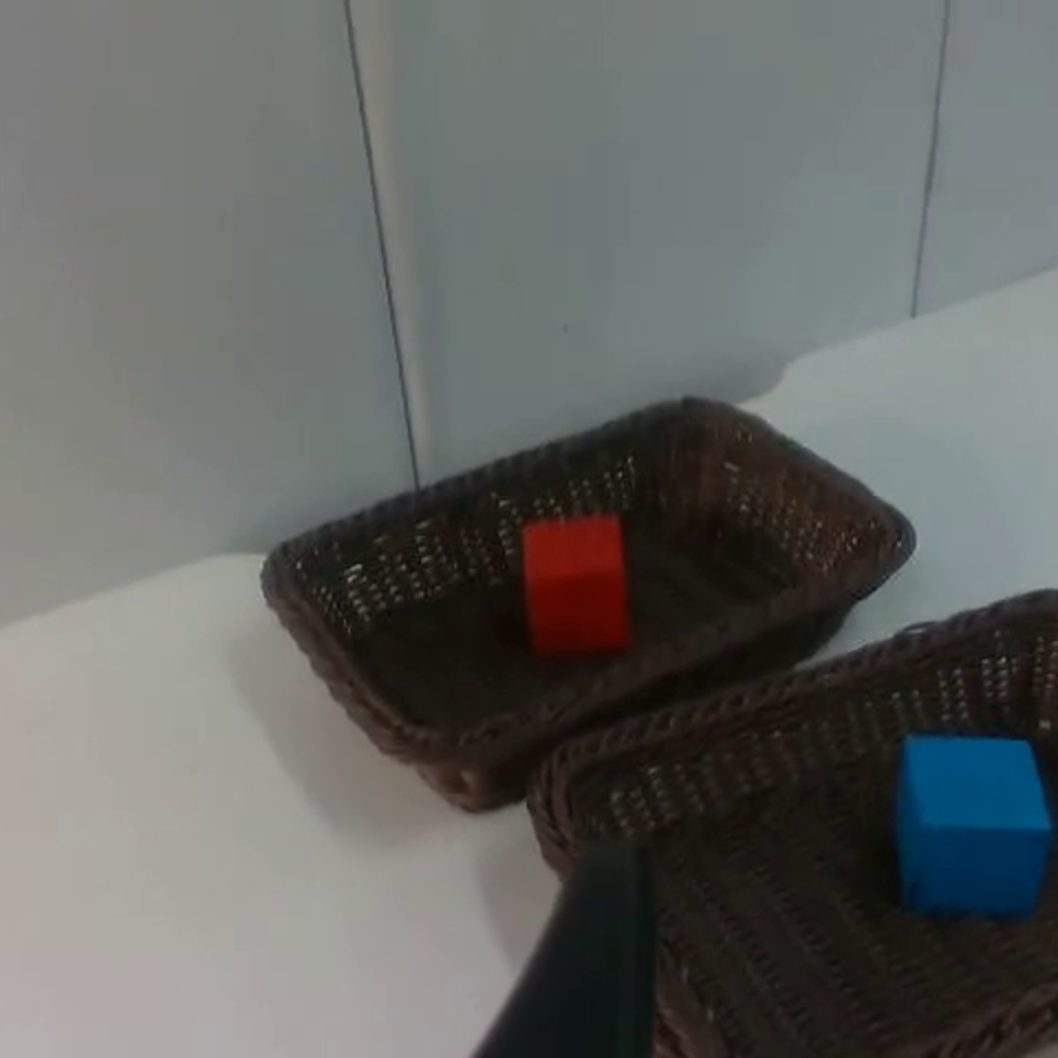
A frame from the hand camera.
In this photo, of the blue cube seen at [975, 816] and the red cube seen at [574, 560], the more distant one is the red cube.
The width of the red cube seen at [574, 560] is 4.8 cm.
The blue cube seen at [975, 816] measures 5.8 cm across.
